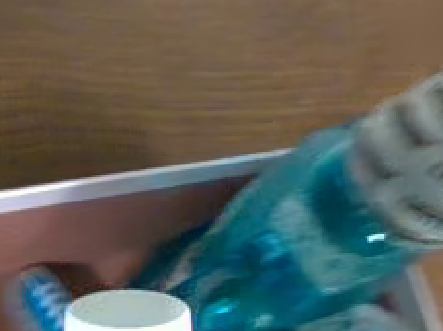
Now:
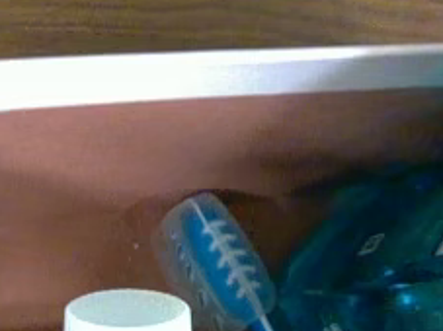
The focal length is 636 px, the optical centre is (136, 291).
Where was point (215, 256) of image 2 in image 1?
[46, 309]
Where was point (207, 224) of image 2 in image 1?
[39, 288]
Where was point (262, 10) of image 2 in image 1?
[75, 129]
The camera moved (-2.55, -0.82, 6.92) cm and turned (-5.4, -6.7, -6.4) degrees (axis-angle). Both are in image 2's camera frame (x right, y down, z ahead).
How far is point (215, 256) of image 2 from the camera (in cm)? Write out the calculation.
Same point in image 1: (46, 309)
Lens distortion: small
With the camera's turn undone = (46, 309) rotated by (5.4, 6.7, 6.4) degrees = (123, 243)
Parallax in x = 123 - 215 = -92 px
Pixels from centre = 123 - 136 = -13 px
Depth = (focal length · move right - pixels from centre · move ahead) / parallax = (636 · (-2.55) - (-13) · 6.92) / (-92) = (-1621.8 - (-89.96)) / (-92) = -1531.84 / (-92) = 16.7 cm
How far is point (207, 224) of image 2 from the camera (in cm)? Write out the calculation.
Same point in image 1: (39, 288)
Lens distortion: small
With the camera's turn undone = (39, 288) rotated by (5.4, 6.7, 6.4) degrees = (118, 222)
Parallax in x = 118 - 207 = -89 px
Pixels from centre = 118 - 136 = -18 px
Depth = (focal length · move right - pixels from centre · move ahead) / parallax = (636 · (-2.55) - (-18) · 6.92) / (-89) = (-1621.8 - (-124.56)) / (-89) = -1497.24 / (-89) = 16.8 cm
